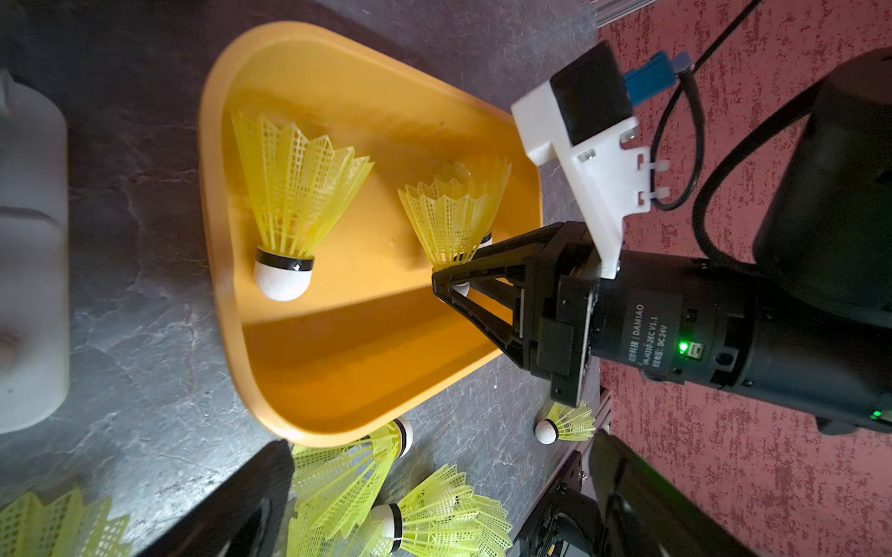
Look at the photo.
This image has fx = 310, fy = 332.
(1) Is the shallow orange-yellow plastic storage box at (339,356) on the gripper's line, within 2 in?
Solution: No
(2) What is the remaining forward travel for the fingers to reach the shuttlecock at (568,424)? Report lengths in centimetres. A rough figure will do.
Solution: 23 cm
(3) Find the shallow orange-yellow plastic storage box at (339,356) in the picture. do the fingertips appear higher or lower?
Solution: Lower
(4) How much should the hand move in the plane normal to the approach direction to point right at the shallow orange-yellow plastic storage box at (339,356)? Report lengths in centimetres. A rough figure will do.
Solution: 7 cm to the left; 5 cm down
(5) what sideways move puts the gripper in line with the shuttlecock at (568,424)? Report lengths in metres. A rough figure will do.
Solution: 0.17 m to the right
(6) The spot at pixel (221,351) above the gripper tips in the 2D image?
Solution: Yes
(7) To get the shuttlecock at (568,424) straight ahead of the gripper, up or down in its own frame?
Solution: Down
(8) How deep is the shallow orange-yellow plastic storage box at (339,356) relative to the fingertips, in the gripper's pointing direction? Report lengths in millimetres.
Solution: 95 mm
